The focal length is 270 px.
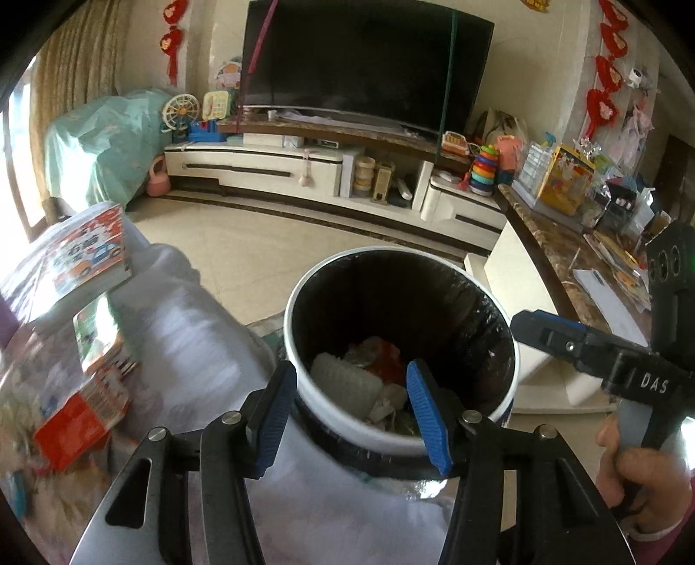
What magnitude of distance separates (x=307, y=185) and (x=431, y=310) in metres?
1.07

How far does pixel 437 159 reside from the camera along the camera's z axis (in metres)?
0.99

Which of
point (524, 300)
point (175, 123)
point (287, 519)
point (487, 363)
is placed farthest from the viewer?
point (175, 123)

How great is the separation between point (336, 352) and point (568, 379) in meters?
0.82

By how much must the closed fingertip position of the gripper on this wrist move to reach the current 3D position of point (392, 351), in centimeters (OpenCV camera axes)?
(5.1, 3.1, 19.5)

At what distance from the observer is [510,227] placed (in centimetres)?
80.4

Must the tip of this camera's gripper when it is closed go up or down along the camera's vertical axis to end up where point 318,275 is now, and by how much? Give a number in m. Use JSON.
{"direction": "up", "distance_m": 0.055}

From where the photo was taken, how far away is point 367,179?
45.11 inches

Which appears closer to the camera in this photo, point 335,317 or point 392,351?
point 335,317

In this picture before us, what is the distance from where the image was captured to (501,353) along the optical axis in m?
0.21

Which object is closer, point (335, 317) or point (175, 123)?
point (335, 317)

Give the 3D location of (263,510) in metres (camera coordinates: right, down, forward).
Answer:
(-0.051, 0.124, 0.114)

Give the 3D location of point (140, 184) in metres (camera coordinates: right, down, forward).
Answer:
(-1.207, -0.656, 1.079)

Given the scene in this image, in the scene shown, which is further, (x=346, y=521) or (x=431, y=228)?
(x=431, y=228)

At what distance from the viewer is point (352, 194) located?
1.20 meters

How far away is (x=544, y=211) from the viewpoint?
642mm

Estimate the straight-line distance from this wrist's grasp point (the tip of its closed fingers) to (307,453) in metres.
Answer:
0.07

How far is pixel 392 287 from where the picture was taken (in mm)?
287

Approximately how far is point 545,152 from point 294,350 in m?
0.88

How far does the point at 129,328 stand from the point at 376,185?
1.18 metres

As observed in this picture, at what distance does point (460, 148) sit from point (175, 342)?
120.4 cm

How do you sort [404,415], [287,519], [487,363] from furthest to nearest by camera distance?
1. [404,415]
2. [487,363]
3. [287,519]

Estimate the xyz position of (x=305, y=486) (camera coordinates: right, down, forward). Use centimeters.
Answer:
(-2.7, 11.1, 12.9)

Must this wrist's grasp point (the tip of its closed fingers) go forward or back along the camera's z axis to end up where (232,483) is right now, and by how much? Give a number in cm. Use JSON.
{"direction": "back", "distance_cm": 8.2}

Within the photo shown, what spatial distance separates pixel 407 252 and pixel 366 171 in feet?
3.27

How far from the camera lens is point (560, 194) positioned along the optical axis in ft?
1.93

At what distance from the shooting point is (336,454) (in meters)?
0.15
